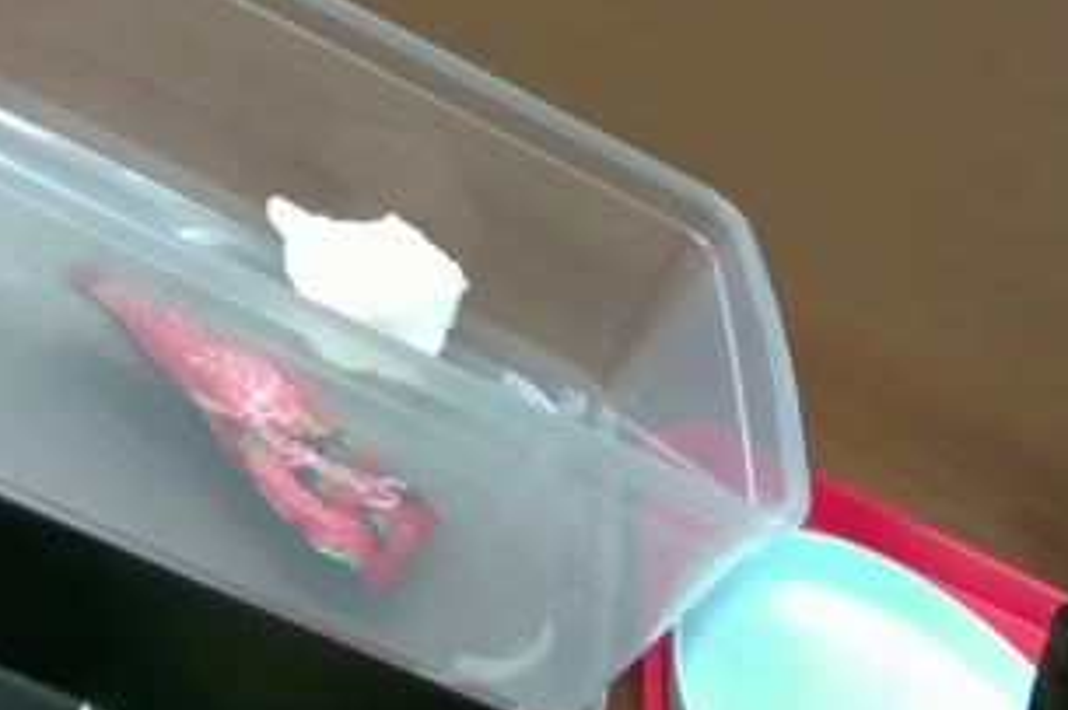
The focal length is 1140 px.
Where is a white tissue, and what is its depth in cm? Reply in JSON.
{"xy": [369, 271], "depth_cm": 37.7}
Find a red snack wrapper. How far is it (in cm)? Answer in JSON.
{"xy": [337, 498], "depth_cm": 28.1}
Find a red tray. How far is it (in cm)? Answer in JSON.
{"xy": [975, 571], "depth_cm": 47.6}
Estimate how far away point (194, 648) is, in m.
0.25
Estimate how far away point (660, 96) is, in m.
0.61
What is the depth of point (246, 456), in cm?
27.5
